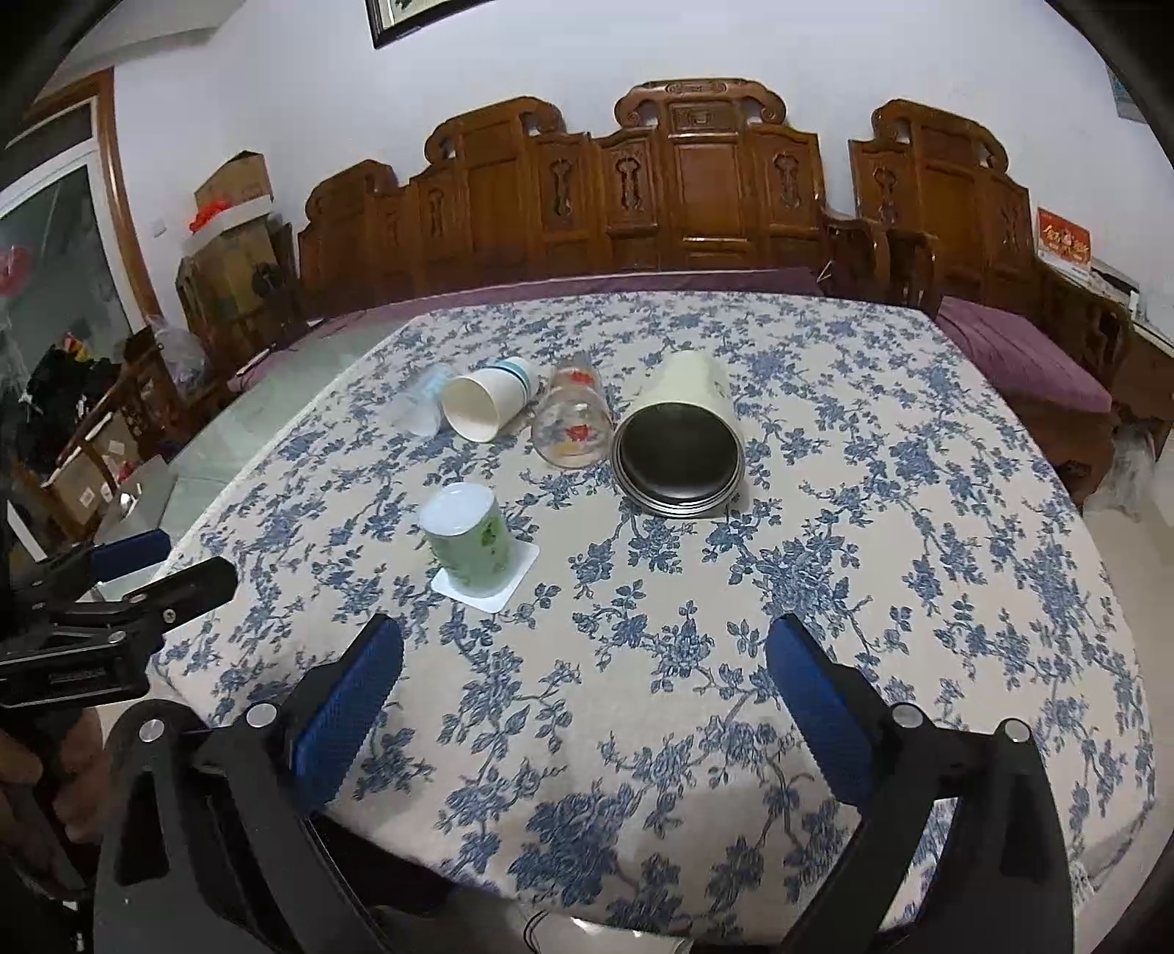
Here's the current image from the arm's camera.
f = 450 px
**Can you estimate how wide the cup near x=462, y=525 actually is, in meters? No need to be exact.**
Approximately 0.05 meters.

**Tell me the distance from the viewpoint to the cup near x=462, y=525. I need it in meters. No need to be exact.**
Approximately 0.26 meters.

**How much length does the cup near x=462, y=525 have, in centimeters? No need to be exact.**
Approximately 8 centimeters.

